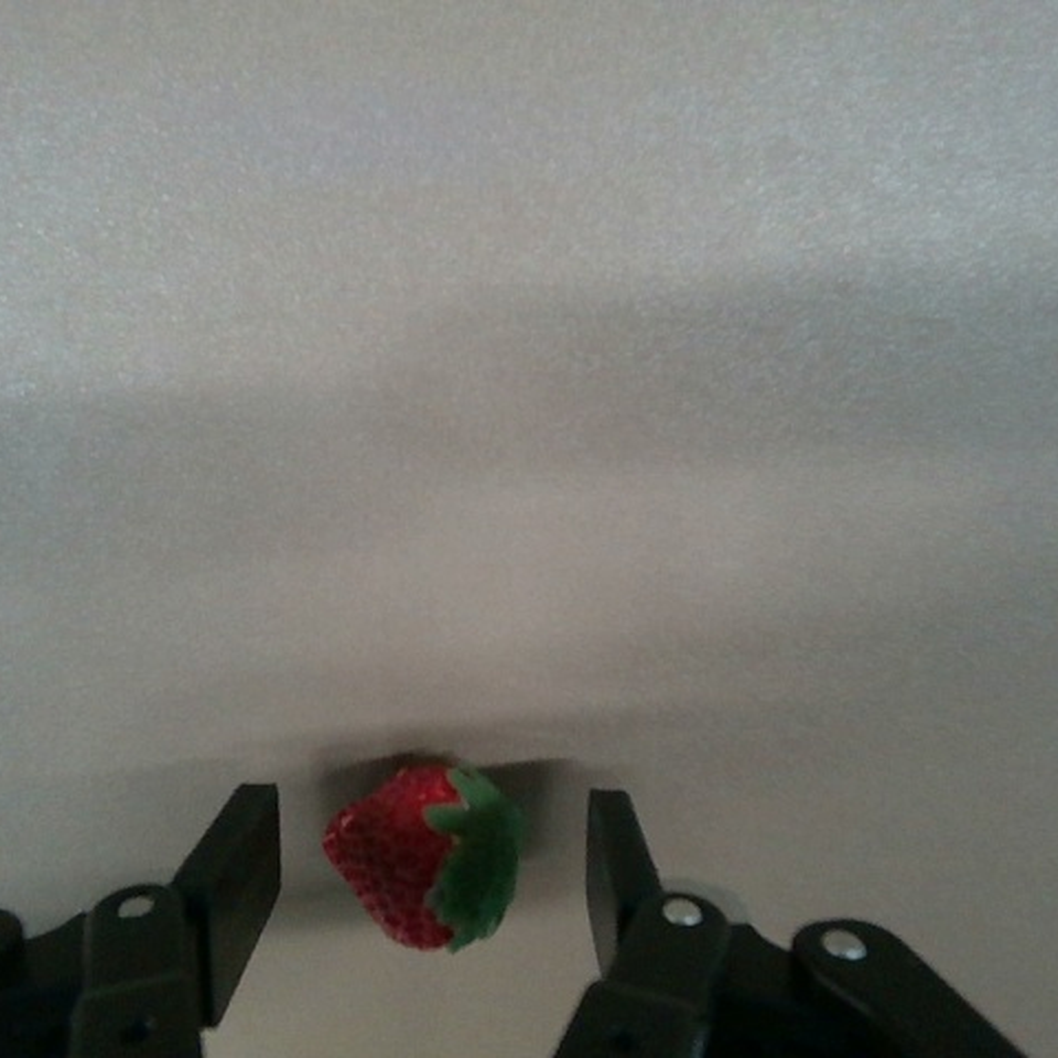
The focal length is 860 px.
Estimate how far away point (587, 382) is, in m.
0.15
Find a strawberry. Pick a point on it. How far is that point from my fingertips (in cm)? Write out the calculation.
Where the fingertips would meet: at (431, 861), depth ≈ 16.4 cm
Strawberry: at (426, 847), depth ≈ 14.7 cm
Ahead = object depth − fingertip depth = 14.7 − 16.4 = -1.7 cm
Right of the fingertips ≈ 0.0 cm
Down from the fingertips ≈ -0.9 cm
Straight-line distance = √(ahead² + right² + down²) = √((-1.7)² + 0.0² + (-0.9)²) = 1.9 cm
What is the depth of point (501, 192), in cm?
13.8
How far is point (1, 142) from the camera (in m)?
0.14
